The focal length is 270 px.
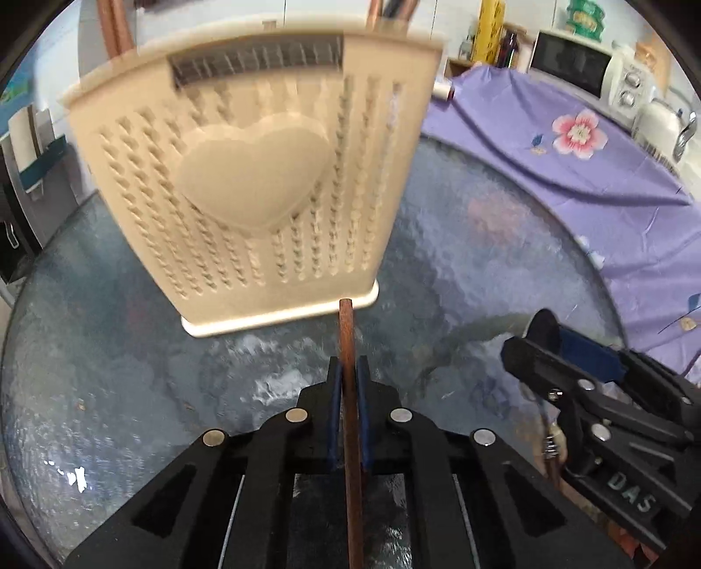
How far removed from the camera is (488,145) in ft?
1.732

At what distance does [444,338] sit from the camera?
169 millimetres

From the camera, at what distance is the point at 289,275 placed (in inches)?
5.40

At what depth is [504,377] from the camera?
152 mm

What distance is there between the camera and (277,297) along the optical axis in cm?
14.9

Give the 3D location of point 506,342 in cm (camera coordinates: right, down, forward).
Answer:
(7.7, 2.4, 11.5)

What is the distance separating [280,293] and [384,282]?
0.080 metres

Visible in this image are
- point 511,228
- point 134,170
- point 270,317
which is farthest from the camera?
point 511,228

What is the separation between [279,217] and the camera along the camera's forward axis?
0.345 feet

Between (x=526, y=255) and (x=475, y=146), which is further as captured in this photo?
(x=475, y=146)

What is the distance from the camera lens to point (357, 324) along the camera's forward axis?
17.1cm

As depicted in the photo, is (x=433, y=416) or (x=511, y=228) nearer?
(x=433, y=416)

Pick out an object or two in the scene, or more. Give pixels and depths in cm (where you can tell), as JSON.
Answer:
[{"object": "round glass table", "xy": [482, 245]}, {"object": "microwave", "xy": [569, 61]}, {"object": "brown wooden chopstick", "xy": [348, 350], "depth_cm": 11.3}, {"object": "cream perforated utensil holder", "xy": [259, 192], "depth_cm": 9.2}]

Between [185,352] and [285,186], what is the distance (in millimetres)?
124

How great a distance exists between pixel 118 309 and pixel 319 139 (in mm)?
204

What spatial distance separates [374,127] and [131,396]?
0.199m

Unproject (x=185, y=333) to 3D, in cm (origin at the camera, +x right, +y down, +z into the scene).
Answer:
(-11.0, 2.6, 15.4)

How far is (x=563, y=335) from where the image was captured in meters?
0.117
